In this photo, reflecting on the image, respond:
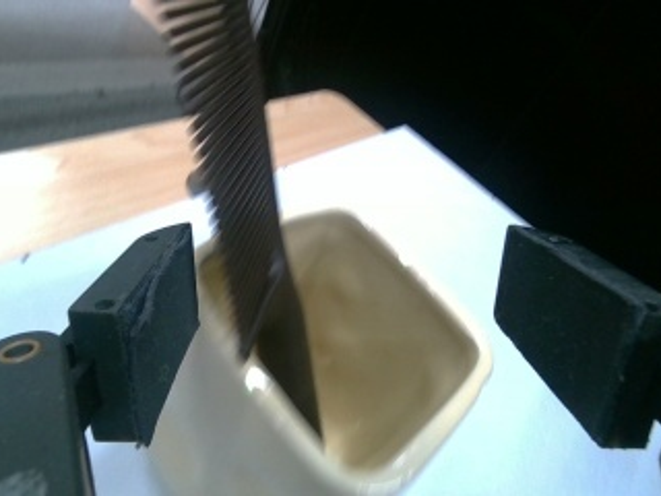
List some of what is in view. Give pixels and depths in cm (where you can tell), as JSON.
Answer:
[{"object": "comb", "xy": [228, 156]}, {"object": "cup", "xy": [401, 401], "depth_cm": 18.1}]

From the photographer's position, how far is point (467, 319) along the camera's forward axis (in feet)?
0.503

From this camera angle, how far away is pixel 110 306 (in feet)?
0.220

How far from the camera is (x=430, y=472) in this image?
23.7cm

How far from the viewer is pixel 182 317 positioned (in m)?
0.090

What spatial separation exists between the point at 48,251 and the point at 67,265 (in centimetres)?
1.3

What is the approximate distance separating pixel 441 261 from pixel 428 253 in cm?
1.2

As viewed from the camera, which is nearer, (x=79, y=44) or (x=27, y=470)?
(x=27, y=470)

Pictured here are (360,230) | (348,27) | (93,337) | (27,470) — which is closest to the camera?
(27,470)

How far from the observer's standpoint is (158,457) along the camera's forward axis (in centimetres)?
17.6

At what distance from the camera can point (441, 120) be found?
1.180 m

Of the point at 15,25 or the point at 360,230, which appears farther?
the point at 15,25

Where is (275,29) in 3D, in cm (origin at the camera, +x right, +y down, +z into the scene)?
(-18.1, -71.5, 145.6)

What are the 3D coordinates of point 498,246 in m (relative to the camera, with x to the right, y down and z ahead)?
(0.151, -0.001, 0.413)

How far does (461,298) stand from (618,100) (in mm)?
816

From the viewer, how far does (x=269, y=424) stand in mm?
104

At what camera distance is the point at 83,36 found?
1701mm
